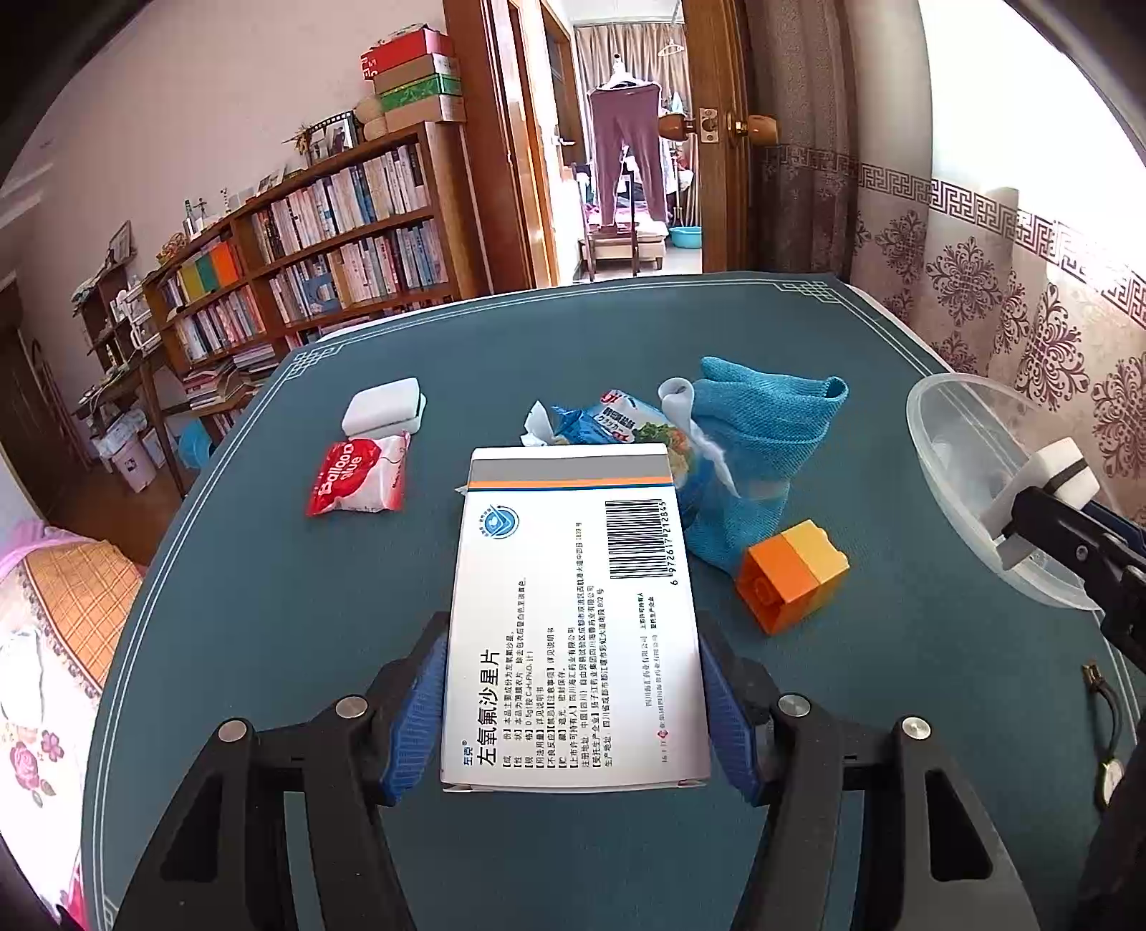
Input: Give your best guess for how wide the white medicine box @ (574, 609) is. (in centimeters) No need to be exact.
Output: 6 centimeters
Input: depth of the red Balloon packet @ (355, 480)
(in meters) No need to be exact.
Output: 0.25 meters
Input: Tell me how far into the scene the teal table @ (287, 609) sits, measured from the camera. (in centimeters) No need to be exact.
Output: 22 centimeters
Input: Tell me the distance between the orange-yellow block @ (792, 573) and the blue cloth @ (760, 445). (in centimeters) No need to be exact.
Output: 6 centimeters
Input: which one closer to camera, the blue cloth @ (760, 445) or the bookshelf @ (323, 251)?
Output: The blue cloth
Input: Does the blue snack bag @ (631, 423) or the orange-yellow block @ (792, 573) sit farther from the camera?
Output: The blue snack bag
